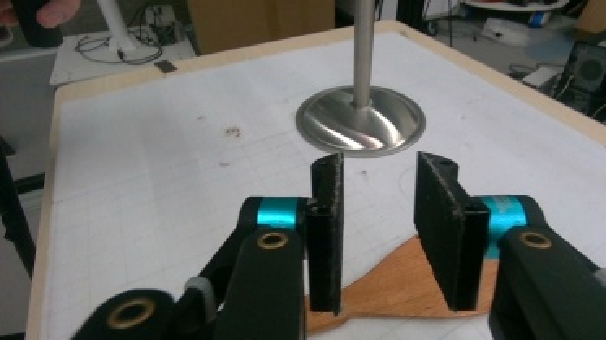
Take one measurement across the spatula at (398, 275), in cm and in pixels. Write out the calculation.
Physical size ≈ 4.8 cm
Edge pixels: (396, 250), (404, 318)
Apparent size = √((404 − 396)² + (318 − 250)²) = 68 px
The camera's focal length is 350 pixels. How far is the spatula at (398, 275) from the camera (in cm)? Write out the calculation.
Distance from the camera = focal length × physical size ÷ apparent size = 350 × 4.8 ÷ 68 = 24.7 cm
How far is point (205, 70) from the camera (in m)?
0.506
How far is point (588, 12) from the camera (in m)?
2.148
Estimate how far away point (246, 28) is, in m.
1.759
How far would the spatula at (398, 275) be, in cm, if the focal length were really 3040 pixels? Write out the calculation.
Distance from the camera = focal length × physical size ÷ apparent size = 3040 × 4.8 ÷ 68 = 214.6 cm
